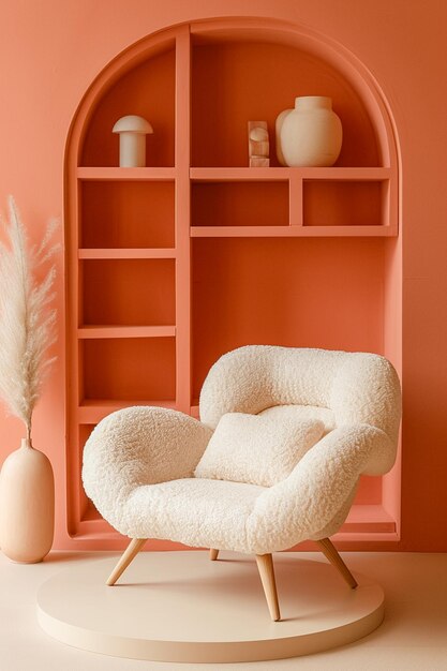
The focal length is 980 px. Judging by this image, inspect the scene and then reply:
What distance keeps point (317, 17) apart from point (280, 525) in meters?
2.01

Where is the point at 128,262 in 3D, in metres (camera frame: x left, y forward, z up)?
(0.40, 4.10, 0.31)

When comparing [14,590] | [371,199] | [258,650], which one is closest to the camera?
[258,650]

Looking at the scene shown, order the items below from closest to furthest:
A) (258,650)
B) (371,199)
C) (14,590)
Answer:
(258,650), (14,590), (371,199)

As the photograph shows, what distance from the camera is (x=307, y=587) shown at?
3.22 meters

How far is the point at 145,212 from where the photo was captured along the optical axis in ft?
13.4

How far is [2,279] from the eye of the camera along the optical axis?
146 inches

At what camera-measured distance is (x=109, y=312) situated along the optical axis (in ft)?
13.5

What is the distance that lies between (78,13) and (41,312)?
117 centimetres

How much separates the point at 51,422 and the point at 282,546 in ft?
4.36

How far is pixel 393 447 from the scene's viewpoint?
3.15 metres

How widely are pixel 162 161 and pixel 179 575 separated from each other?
1.72 metres

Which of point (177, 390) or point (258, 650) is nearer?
point (258, 650)

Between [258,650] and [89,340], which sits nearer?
[258,650]

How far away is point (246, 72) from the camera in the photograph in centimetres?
407

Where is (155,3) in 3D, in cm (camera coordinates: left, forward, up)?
(26, 378, 128)

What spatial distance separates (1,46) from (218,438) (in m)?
1.75

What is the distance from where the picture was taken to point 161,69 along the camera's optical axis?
4020 mm

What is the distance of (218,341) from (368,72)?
1247mm

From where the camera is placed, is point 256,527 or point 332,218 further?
point 332,218

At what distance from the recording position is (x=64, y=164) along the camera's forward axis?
3805 mm

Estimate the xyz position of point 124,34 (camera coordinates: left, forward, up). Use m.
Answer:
(0.38, 3.77, 1.16)

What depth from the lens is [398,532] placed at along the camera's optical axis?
3838 millimetres
